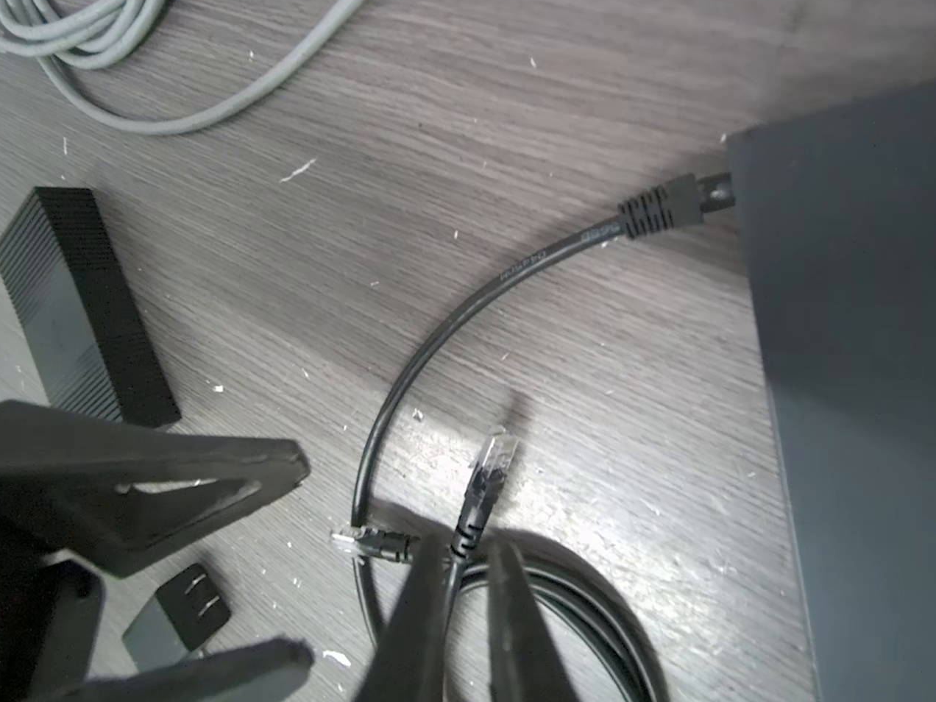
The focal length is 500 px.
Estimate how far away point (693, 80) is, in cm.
15.1
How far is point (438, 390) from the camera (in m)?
0.199
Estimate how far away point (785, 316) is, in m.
0.125
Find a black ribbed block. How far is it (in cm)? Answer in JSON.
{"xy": [64, 279], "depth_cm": 26.3}
